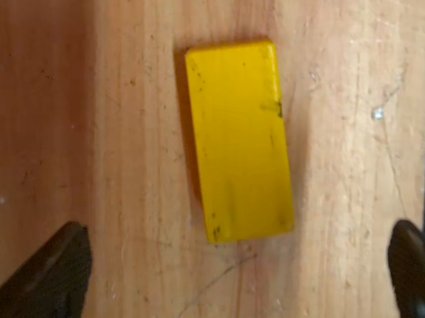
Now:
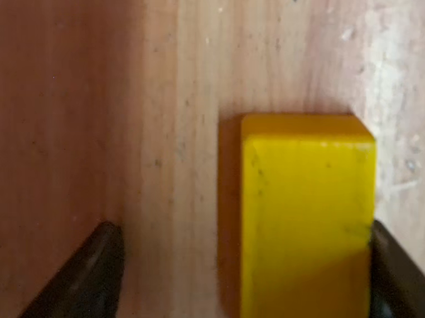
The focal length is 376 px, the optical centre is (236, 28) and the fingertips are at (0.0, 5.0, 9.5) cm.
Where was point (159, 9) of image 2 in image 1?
out of view
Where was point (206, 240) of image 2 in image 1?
[169, 138]
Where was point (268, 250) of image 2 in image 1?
[211, 129]
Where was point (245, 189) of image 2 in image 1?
[190, 88]
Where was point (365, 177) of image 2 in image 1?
[268, 68]
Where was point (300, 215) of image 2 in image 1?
[229, 101]
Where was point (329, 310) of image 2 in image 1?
[260, 166]
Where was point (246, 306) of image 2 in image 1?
[202, 173]
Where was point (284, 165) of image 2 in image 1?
[214, 67]
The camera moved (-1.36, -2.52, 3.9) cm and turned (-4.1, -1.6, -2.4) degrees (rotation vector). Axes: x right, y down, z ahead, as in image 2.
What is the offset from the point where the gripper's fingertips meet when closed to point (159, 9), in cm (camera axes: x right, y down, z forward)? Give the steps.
In image 1: out of view, so can't triangulate
Depth ≈ 9.1 cm
Right of the camera = (x − centre x) × depth ÷ focal length = (159 − 236) × 9.1 ÷ 376 = -1.9 cm
Down from the camera = (y − centre y) × depth ÷ focal length = (9 − 28) × 9.1 ÷ 376 = -0.5 cm
Offset = (right, down, depth) − fingertips = (-1.9, -0.5, 9.1) − (0.0, 5.0, 9.5) = (-1.9, -5.5, -0.4) cm
Between the fingers? no
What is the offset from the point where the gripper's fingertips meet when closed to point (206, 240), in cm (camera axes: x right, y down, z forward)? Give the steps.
In image 1: (169, 138)
Lens distortion: small
Corrected for the turn = (169, 138) rotated by (4.1, 1.6, 2.4) degrees = (177, 106)
Parallax in y = 106 − 240 = -134 px
Pixels from centre = 106 − 28 = 78 px
Depth = (focal length × move down − pixels from centre × move ahead) ÷ parallax = (376 × (-2.52) − 78 × 3.9) ÷ (-134) = (-947.52 − 304.2) ÷ (-134) = -1251.72 ÷ (-134) = 9.3 cm
Right of the camera ≈ -0.7 cm
Down from the camera ≈ 4.9 cm
Offset = (right, down, depth) − fingertips = (-0.7, 4.9, 9.3) − (0.0, 5.0, 9.5) = (-0.7, -0.1, -0.2) cm
Between the fingers? yes
